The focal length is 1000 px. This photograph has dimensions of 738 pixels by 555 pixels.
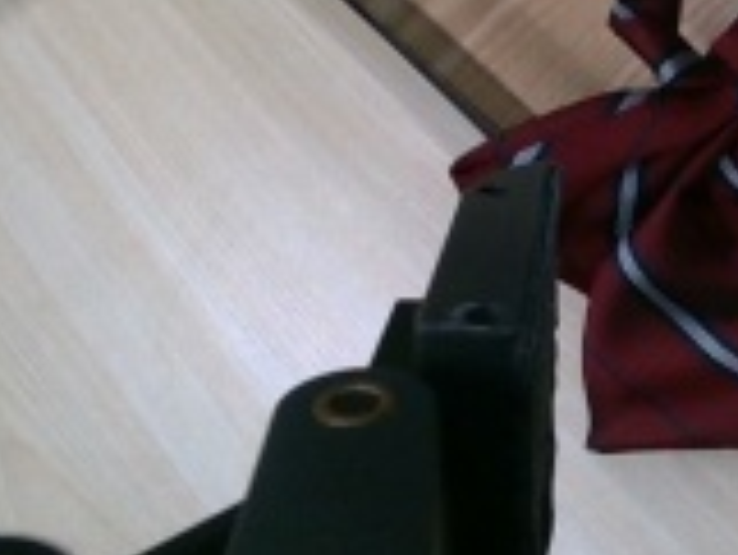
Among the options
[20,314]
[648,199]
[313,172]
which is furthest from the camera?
[20,314]

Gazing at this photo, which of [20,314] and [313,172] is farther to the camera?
[20,314]

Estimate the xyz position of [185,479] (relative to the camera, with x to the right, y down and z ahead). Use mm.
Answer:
(-46, 52, 284)

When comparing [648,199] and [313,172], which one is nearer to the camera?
[648,199]

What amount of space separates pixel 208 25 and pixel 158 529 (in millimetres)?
139

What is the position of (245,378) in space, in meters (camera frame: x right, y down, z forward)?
(-0.031, 0.026, 0.280)

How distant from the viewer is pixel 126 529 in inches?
11.44

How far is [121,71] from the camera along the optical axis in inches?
12.24

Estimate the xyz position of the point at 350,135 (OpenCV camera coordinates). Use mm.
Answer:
(-4, -39, 274)

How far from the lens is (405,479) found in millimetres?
65

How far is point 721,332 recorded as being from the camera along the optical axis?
214 millimetres

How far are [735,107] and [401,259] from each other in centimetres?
10.2

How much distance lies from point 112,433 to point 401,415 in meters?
0.238

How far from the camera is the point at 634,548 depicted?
22.9 cm

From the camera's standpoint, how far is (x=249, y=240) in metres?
0.284

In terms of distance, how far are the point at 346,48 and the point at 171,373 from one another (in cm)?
10.0

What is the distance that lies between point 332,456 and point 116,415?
0.782 ft

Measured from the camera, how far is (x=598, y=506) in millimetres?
234

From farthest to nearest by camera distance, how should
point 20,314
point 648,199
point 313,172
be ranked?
point 20,314 → point 313,172 → point 648,199

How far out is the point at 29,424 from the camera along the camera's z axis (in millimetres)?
309

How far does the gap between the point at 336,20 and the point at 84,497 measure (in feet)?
0.479

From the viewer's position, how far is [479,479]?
7.7cm
